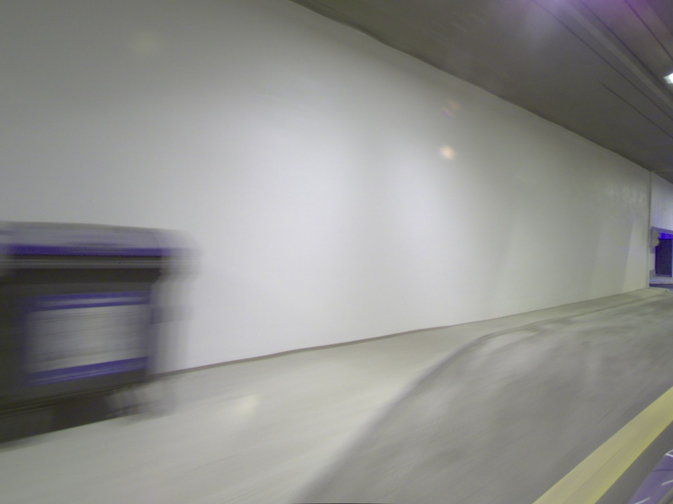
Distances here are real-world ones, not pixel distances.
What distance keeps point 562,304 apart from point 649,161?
7.89 m

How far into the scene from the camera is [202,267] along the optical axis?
4624mm

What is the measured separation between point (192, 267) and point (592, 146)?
37.3 feet

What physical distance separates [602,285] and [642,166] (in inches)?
211

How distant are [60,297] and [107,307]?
0.99 feet

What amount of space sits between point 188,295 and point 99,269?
1576 mm

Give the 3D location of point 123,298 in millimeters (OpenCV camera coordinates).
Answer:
(-1594, 335, 3159)

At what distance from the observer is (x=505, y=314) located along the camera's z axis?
8611 mm

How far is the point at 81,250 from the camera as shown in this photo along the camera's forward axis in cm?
295

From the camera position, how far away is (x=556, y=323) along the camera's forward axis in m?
8.31

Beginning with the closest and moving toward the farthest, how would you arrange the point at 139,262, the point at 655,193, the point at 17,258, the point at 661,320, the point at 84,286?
the point at 17,258 → the point at 84,286 → the point at 139,262 → the point at 661,320 → the point at 655,193

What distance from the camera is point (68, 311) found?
9.63 feet

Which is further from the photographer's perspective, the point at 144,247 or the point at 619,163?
the point at 619,163

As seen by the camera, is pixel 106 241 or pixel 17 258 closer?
pixel 17 258

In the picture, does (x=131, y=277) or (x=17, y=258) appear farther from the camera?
(x=131, y=277)

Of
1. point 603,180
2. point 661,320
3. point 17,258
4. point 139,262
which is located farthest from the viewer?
point 603,180

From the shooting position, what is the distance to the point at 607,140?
11.6 metres

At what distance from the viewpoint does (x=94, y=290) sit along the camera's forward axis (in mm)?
3004

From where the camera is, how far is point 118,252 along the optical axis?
3.10m

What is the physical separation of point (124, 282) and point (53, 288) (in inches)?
17.2

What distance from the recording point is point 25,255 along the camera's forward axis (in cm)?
275

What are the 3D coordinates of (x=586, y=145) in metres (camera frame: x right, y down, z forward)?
(6.77, -2.79, 11.16)

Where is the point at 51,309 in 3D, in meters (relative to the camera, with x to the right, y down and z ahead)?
(-1.93, 0.38, 2.88)
